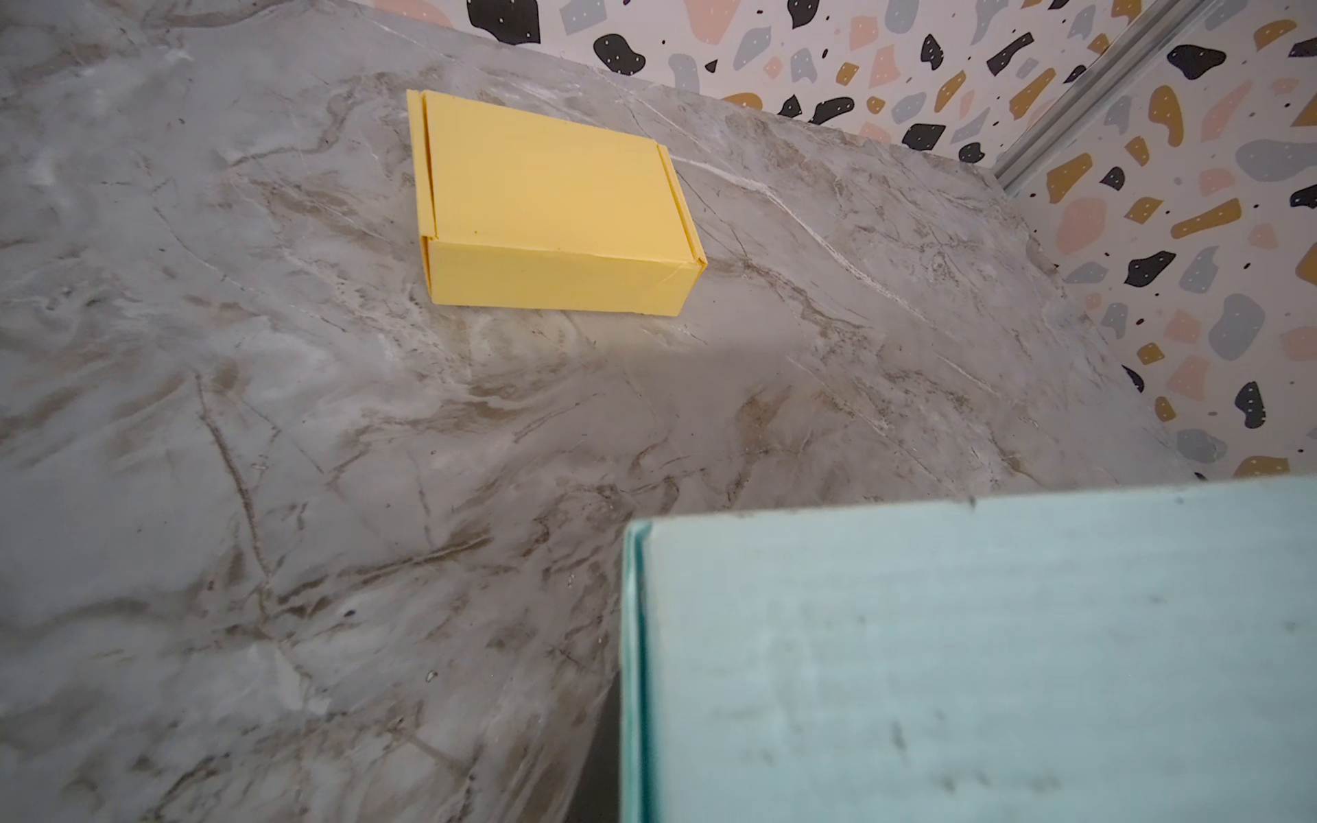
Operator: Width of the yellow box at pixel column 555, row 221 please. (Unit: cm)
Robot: 15 cm
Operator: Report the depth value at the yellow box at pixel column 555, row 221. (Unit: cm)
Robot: 25 cm
